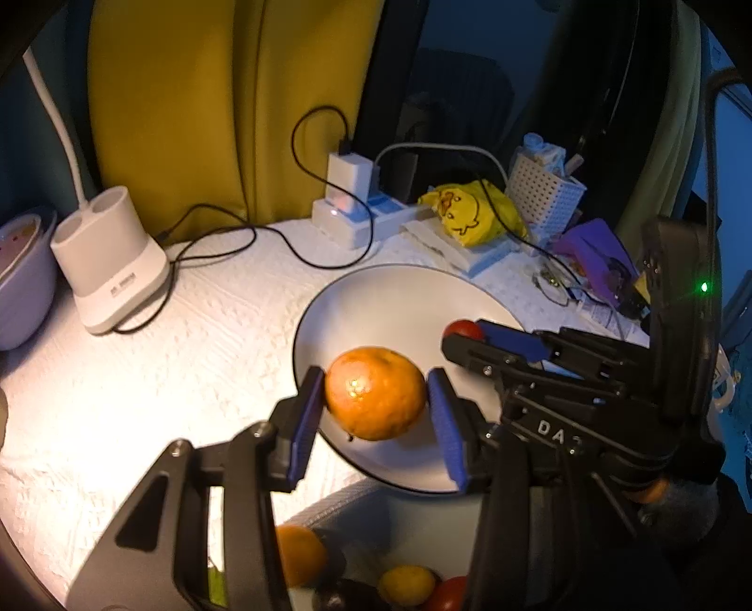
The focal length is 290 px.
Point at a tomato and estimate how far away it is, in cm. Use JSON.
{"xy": [463, 328], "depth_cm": 18.1}
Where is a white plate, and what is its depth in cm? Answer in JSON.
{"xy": [399, 301], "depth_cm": 23.4}
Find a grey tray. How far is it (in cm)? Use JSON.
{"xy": [357, 522], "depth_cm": 12.1}
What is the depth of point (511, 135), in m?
0.523
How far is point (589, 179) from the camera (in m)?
0.694
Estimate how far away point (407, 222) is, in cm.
32.6
